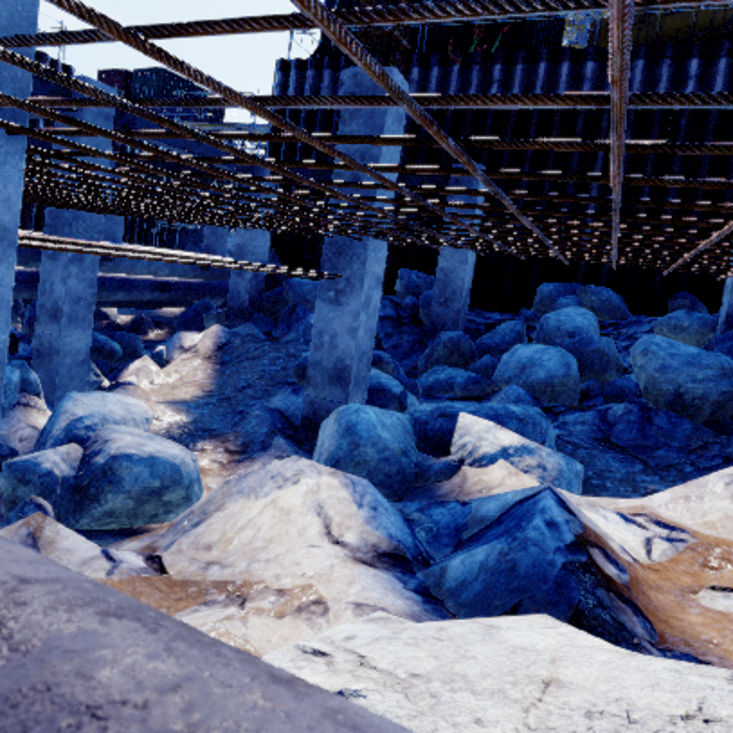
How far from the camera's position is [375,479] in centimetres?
479

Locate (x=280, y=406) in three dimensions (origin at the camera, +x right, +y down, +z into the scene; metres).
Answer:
(-1.22, 0.51, 8.05)

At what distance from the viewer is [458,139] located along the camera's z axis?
69.7 inches

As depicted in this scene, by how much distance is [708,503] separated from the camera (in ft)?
11.7

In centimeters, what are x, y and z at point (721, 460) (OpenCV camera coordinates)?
(378, 96, 645)

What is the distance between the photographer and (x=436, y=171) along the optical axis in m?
2.27

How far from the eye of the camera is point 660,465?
21.7 feet

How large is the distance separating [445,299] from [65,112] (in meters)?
7.42

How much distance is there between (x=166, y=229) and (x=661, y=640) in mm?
30215

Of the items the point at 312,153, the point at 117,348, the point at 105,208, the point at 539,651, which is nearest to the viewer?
the point at 539,651

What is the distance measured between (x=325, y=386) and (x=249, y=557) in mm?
4064

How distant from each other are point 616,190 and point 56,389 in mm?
9164

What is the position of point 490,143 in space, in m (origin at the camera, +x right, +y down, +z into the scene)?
(0.38, -0.70, 1.73)

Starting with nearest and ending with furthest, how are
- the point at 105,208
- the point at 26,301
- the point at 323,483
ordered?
1. the point at 323,483
2. the point at 105,208
3. the point at 26,301

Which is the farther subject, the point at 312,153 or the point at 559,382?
the point at 312,153

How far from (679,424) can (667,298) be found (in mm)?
6169

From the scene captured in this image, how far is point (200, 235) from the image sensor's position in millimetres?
30714

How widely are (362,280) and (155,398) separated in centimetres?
476

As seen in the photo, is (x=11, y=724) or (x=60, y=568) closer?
(x=11, y=724)

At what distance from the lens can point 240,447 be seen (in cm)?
712

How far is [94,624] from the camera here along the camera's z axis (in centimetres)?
59

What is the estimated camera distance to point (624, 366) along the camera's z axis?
10.3 meters

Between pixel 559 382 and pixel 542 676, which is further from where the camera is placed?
pixel 559 382
